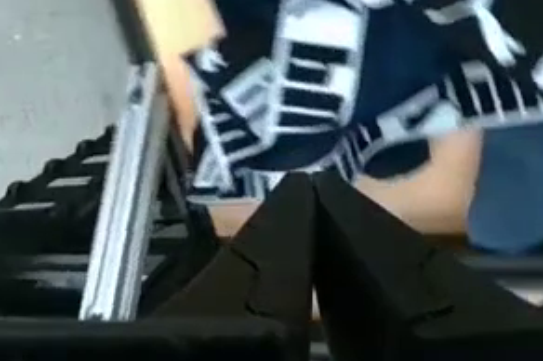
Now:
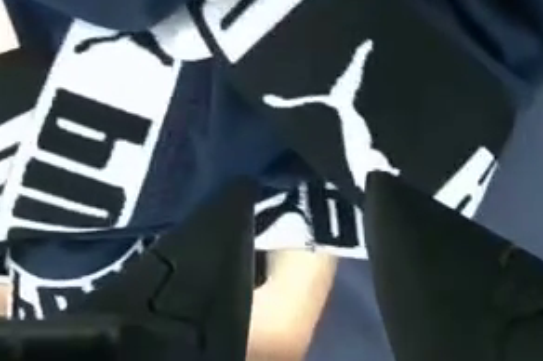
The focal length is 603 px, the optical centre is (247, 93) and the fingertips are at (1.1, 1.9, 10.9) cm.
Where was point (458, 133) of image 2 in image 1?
out of view
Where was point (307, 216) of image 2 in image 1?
[455, 103]
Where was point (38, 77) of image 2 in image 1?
[265, 38]
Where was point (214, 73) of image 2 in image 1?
[395, 11]
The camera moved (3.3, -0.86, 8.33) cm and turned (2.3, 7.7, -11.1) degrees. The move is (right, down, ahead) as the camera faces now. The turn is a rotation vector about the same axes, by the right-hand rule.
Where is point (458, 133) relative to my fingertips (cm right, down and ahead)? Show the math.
In image 1: out of view, so can't triangulate
Depth by eye ≈ 12.2 cm
Right of the camera = (x - centre x) * depth / focal length = (458 - 247) * 12.2 / 603 = 4.3 cm
Down from the camera = (y - centre y) * depth / focal length = (133 - 93) * 12.2 / 603 = 0.8 cm
From the fingertips = (right, down, depth) - fingertips = (4.3, 0.8, 12.2) - (1.1, 1.9, 10.9) = (3.2, -1.1, 1.3) cm
Is that point where the fingertips would close? no
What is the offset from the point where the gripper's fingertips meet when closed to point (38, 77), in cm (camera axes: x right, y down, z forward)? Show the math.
In image 1: (265, 38)
Lens distortion: small
Corrected for the turn = (265, 38) rotated by (-2.3, -7.7, 11.1) degrees = (192, 59)
Disparity in x = 192 - 38 = 154 px
Pixels from centre = 192 - 247 = -55 px
Depth = (focal length * move right - pixels from centre * move ahead) / disparity = (603 * 3.3 - (-55) * 8.33) / 154 = (1989.9 - (-458.15)) / 154 = 2448.05 / 154 = 15.9 cm
Right of the camera = (x - centre x) * depth / focal length = (38 - 247) * 15.9 / 603 = -5.5 cm
Down from the camera = (y - centre y) * depth / focal length = (77 - 93) * 15.9 / 603 = -0.4 cm
From the fingertips = (right, down, depth) - fingertips = (-5.5, -0.4, 15.9) - (1.1, 1.9, 10.9) = (-6.6, -2.3, 5.0) cm
Is that point where the fingertips would close? no
